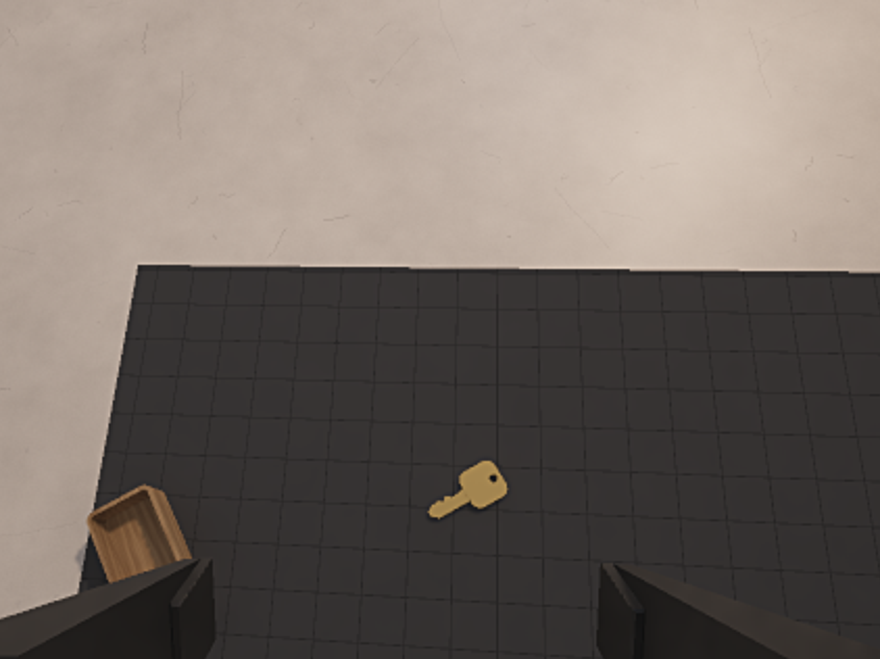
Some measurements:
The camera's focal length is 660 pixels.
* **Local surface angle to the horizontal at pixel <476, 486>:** 1 deg
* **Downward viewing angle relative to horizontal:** 68 deg
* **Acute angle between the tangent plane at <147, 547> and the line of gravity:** 90 deg
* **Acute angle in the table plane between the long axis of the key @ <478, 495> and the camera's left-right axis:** 30 deg
